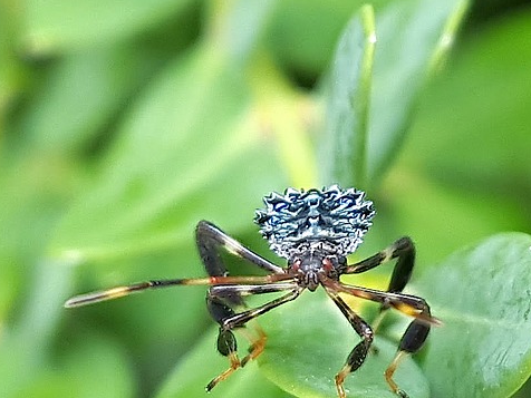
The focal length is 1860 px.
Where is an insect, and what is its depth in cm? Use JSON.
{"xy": [303, 271], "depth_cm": 8.4}
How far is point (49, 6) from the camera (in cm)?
9.4
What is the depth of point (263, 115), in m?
0.09
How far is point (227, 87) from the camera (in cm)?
8.9
